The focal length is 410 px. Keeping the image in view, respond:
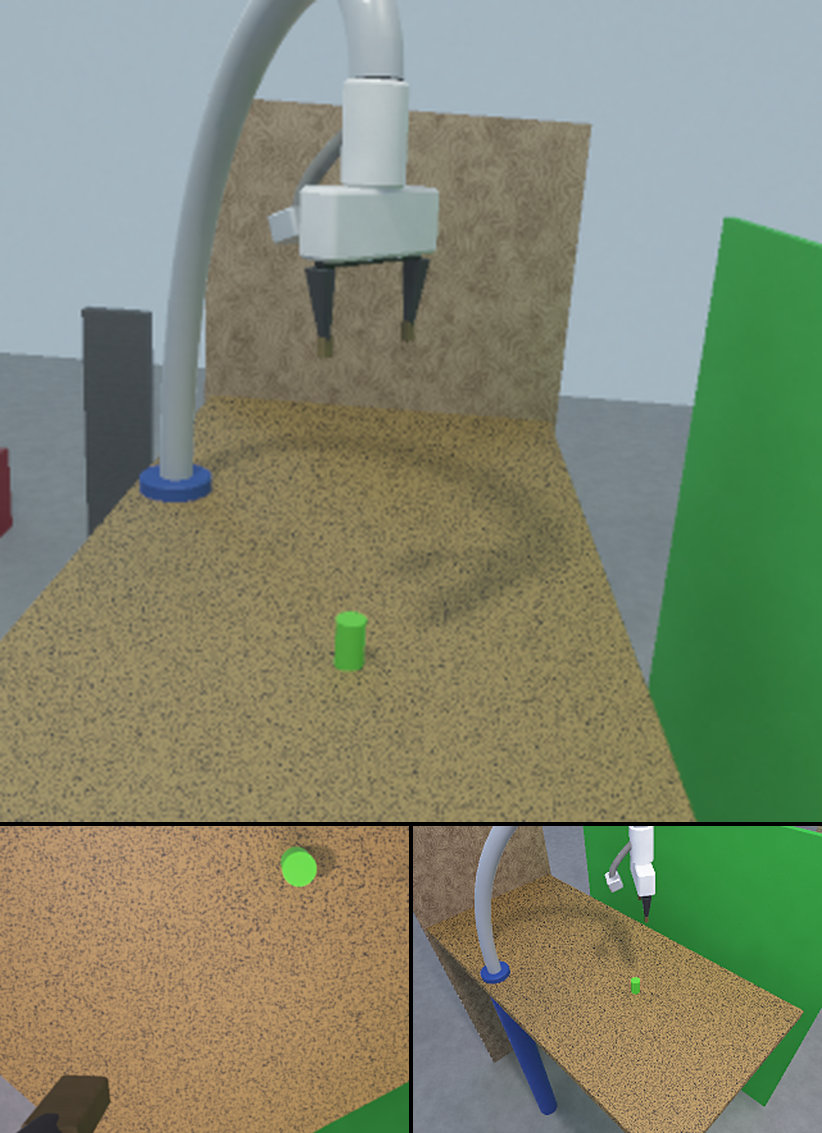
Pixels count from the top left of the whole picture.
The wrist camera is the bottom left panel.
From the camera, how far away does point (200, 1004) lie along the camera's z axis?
41.9cm

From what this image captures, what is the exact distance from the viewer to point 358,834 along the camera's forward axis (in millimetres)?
332

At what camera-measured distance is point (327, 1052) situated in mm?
421

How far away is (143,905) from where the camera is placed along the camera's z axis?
386mm

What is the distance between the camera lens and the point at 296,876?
1.023ft

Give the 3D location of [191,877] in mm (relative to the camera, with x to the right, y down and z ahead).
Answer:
(-11, -92, 369)

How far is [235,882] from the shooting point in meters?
0.365

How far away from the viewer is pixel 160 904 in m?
0.383

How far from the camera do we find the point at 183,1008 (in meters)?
0.423
